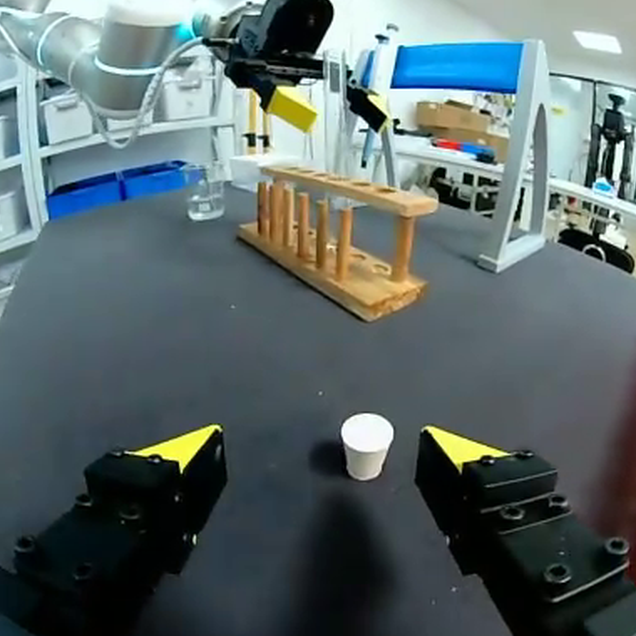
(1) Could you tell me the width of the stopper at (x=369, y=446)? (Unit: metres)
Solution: 0.018 meters
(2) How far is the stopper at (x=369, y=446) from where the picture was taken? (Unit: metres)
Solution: 0.130 meters
